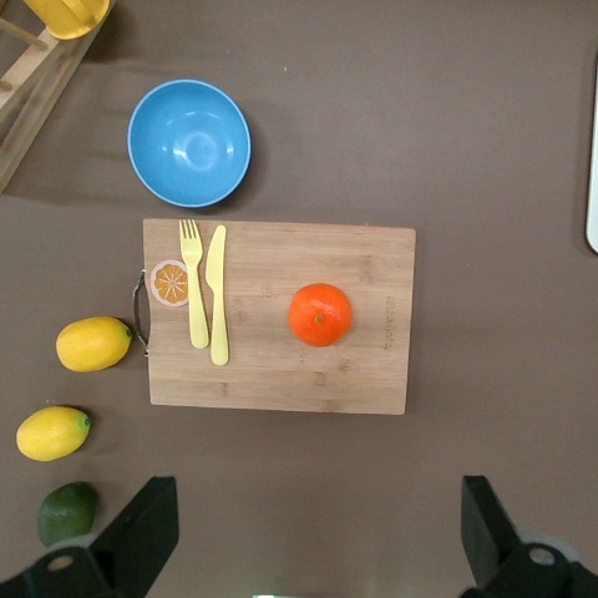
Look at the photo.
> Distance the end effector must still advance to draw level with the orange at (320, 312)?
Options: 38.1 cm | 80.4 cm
38.1 cm
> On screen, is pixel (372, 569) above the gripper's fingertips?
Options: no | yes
no
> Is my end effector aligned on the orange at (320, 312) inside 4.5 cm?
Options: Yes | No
Yes
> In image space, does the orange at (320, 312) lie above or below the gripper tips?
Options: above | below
above
